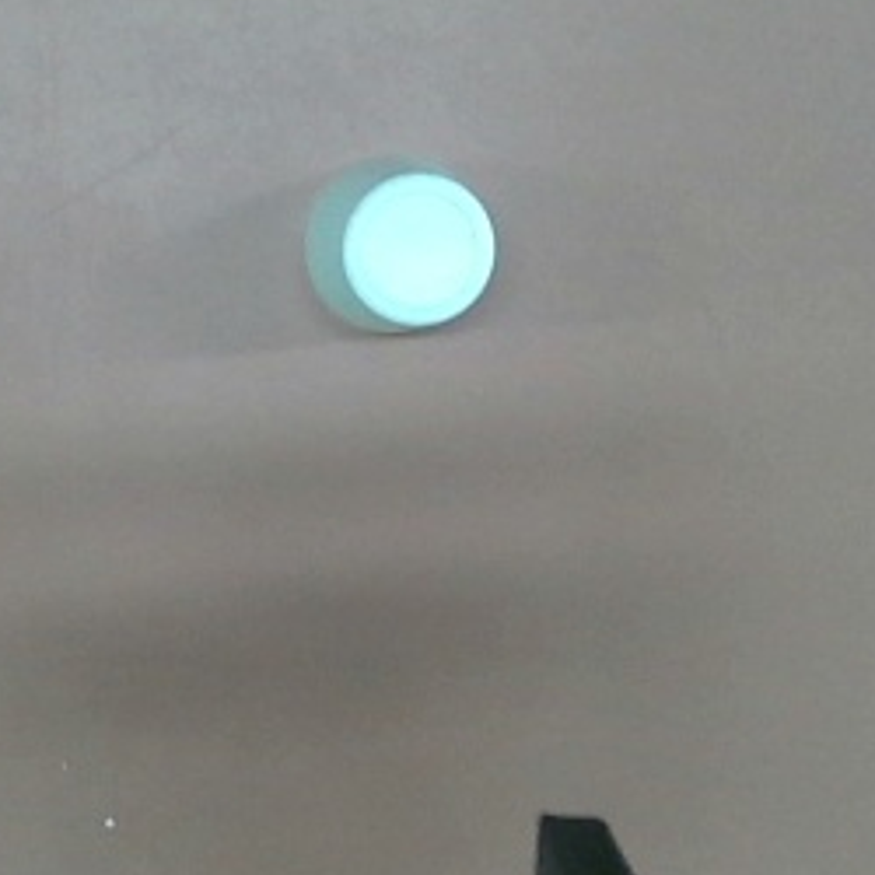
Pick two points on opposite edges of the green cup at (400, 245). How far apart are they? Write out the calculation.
True size ≈ 5.9 cm
Endpoints: (395, 331), (405, 171)
Apparent size = √((405 − 395)² + (331 − 171)²) = 160 px
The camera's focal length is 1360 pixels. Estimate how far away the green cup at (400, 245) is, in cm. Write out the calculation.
Depth = focal length × true size / apparent size = 1360 × 5.9 / 160 = 50.2 cm
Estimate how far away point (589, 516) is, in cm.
59.3
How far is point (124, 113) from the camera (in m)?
0.572
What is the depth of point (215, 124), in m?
0.573
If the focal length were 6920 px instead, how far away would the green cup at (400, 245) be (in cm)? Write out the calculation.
Depth = focal length × true size / apparent size = 6920 × 5.9 / 160 = 255.2 cm
